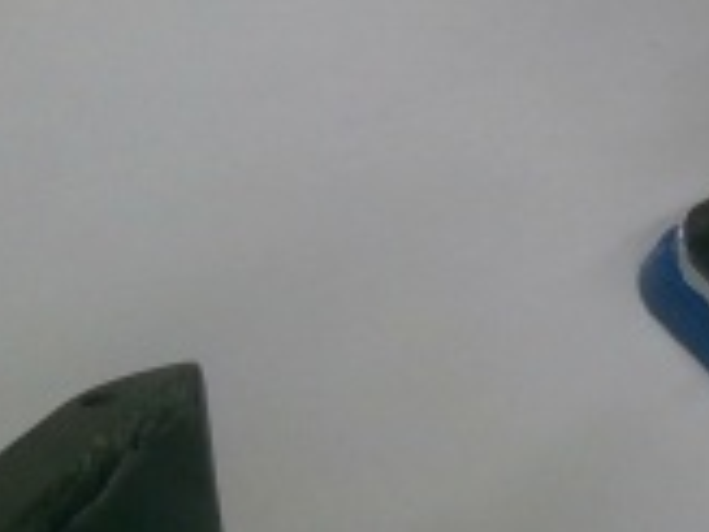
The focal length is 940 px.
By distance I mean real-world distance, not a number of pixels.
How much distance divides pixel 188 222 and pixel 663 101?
0.426 feet

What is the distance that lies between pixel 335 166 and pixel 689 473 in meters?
0.111

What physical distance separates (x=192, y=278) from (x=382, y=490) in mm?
65

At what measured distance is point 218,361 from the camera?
193mm

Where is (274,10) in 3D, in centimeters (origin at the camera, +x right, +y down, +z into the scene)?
(-2.0, -7.0, 27.5)

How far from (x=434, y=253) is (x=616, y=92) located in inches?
3.17

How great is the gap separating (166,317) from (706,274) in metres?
0.111

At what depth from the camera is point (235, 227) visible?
0.218 metres

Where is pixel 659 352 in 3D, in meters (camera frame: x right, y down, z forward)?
(0.065, 0.018, 0.192)

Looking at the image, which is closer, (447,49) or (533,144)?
(533,144)

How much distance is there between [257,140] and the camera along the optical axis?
23.8 centimetres

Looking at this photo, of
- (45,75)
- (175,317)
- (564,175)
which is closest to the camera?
(175,317)

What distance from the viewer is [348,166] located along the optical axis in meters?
0.232

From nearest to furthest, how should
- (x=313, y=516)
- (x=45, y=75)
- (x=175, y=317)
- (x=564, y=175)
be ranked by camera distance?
(x=313, y=516) → (x=175, y=317) → (x=564, y=175) → (x=45, y=75)

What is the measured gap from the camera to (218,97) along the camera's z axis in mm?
249

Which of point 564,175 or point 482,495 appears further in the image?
point 564,175

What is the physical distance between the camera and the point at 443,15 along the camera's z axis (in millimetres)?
276

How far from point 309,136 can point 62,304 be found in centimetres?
7.1

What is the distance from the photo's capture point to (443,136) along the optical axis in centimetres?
24.0

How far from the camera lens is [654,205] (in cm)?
22.4

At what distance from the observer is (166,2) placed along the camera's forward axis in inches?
10.86

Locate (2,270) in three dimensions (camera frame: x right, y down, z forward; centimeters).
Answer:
(-7.0, 0.2, 21.0)

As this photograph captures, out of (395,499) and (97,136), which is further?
(97,136)
